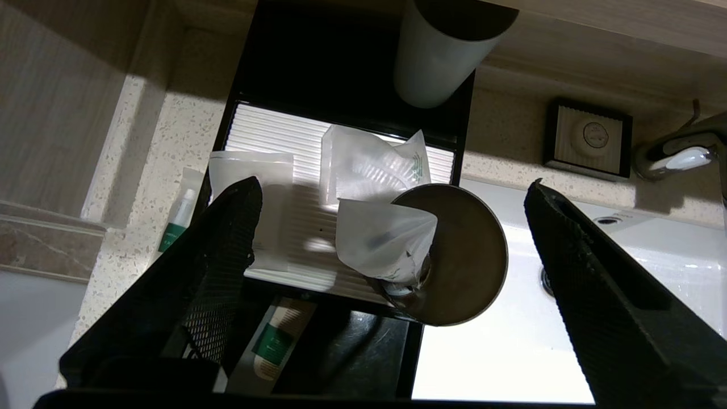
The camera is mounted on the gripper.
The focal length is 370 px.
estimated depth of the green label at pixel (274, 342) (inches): 13
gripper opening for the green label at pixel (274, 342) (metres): 0.03
